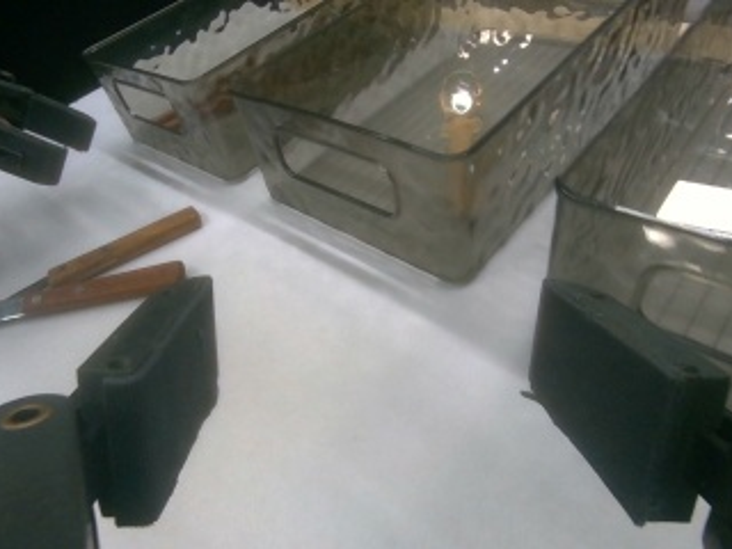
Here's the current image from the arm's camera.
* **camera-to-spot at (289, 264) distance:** 278 millimeters.
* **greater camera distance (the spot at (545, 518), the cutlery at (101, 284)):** The cutlery at (101, 284).
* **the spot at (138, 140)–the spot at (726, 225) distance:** 399 millimeters.
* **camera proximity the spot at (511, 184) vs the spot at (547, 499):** The spot at (547, 499).
